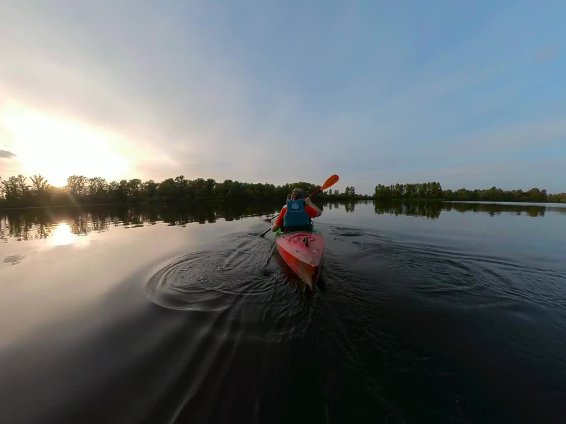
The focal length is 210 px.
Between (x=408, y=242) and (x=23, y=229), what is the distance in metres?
24.2

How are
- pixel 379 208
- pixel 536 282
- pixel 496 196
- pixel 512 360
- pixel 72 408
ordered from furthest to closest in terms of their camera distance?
pixel 496 196
pixel 379 208
pixel 536 282
pixel 512 360
pixel 72 408

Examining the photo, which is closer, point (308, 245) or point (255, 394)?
point (255, 394)

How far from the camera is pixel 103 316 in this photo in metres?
4.00

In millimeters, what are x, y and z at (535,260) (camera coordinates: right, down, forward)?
(8135, 1588, 6551)

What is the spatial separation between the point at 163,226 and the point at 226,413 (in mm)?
14773

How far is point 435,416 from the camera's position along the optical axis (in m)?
2.00

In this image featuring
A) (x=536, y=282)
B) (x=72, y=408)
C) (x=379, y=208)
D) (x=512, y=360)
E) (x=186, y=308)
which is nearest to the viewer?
(x=72, y=408)

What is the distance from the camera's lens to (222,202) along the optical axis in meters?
52.9

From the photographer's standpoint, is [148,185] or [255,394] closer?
[255,394]

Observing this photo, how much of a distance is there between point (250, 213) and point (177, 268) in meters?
17.8

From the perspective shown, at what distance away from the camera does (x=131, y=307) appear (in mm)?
4264

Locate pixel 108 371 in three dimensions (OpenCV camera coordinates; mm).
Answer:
(-2175, 2019, 2708)

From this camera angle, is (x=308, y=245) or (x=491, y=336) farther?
(x=308, y=245)

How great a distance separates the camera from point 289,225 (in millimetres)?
6881

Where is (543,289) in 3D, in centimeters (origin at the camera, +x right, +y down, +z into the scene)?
(575, 173, 449)

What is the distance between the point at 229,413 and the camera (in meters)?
2.09

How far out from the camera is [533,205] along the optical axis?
1920 inches

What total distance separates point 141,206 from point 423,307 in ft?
157

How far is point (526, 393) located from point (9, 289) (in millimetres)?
9674

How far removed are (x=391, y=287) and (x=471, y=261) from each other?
379 cm

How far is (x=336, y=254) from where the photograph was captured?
24.6 ft

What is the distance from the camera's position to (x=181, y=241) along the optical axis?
9.75 m
